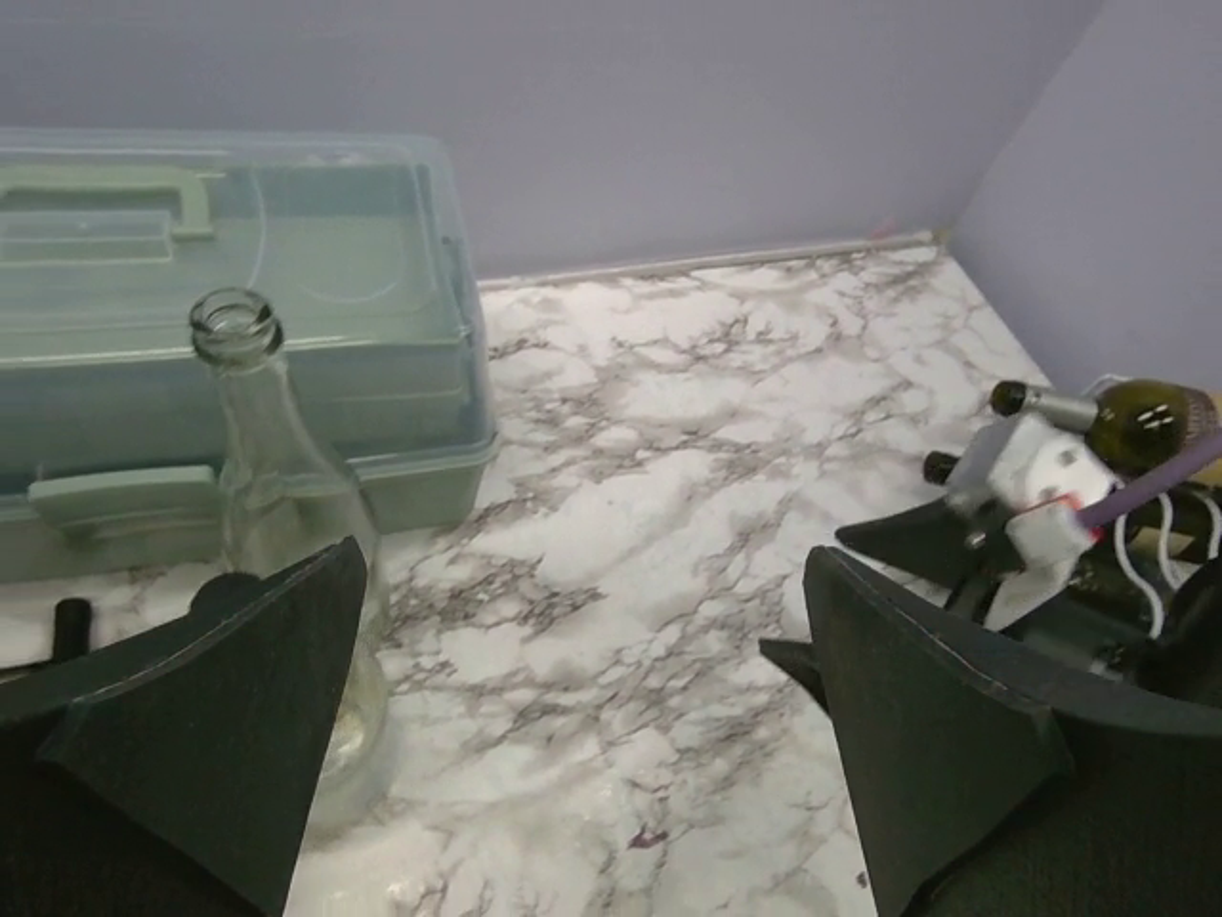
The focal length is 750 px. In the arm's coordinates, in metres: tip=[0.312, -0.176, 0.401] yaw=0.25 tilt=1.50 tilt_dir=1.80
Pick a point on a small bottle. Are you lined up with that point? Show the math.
Small bottle: pixel (291, 495)
Where the gripper would land if lowered vertically: (482, 859)
Offset right in the picture ≈ -0.115 m
Offset up in the picture ≈ 0.128 m
Picture right, in the arm's axes = (cos(yaw), sin(yaw)) = (cos(0.25), sin(0.25)) = (0.969, 0.247)
Picture up, in the arm's axes = (-sin(yaw), cos(yaw)) = (-0.247, 0.969)
Move = offset right × picture right + offset up × picture up = -0.115 × (0.969, 0.247) + 0.128 × (-0.247, 0.969) = (-0.143, 0.096) m
Target = tip + move = (0.312, -0.176) + (-0.143, 0.096) = (0.169, -0.080) m
Length of the move = √((-0.143)² + 0.096²) = 0.172 m
Lined up (within 0.02 m)? 0.172 ≥ 0.02, so no
